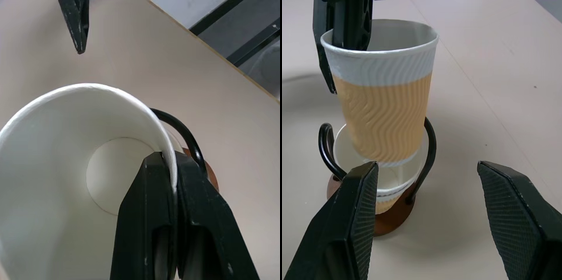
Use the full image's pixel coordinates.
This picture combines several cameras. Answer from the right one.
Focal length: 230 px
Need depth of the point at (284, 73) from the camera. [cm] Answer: Close to 35.0 centimetres.
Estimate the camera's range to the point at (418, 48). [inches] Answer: Somewhere near 4.8 inches.
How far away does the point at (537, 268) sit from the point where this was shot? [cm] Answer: The depth is 6.5 centimetres.
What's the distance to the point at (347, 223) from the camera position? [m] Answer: 0.061 metres from the camera.
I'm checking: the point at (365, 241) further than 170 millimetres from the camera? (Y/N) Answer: N
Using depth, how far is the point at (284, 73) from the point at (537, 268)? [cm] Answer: My estimate is 40.5 centimetres.
